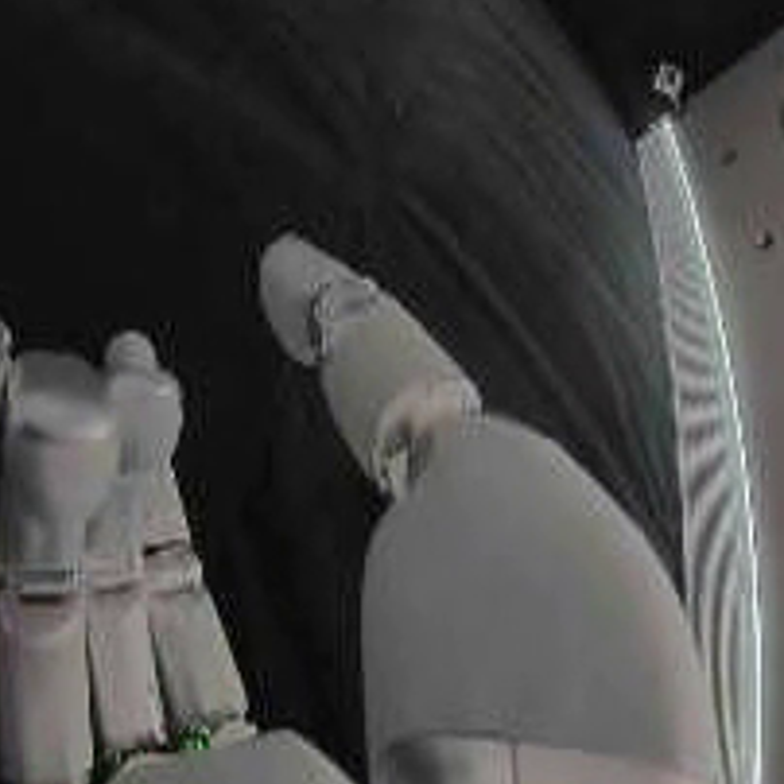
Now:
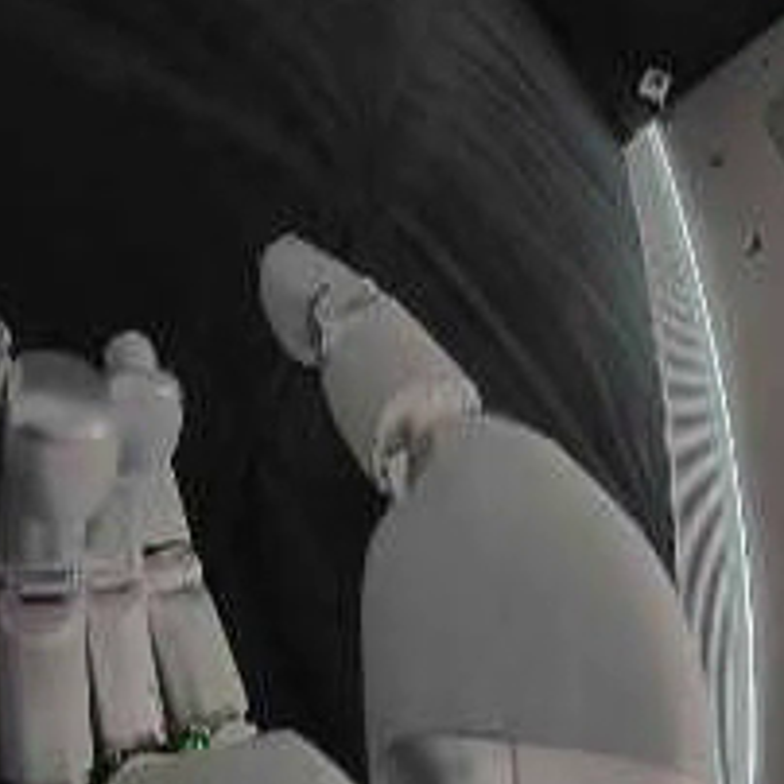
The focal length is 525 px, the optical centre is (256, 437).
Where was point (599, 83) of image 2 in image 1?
[612, 78]
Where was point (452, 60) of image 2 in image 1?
[464, 52]
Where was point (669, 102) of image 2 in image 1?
[682, 98]
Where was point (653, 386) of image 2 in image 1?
[664, 380]
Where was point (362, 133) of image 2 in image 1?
[376, 123]
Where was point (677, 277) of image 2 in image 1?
[688, 272]
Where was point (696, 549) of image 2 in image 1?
[704, 546]
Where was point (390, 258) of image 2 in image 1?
[402, 247]
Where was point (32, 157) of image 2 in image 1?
[49, 141]
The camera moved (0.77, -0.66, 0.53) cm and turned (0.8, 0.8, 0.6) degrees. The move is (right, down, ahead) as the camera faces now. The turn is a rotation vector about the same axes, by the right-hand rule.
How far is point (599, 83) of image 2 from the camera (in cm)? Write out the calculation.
In image 1: (612, 78)
Lens distortion: too large to triangulate
Depth by eye ≈ 243.8 cm
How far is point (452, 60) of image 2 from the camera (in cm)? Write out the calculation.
In image 1: (464, 52)
Lens distortion: too large to triangulate
Depth by eye ≈ 137.2 cm
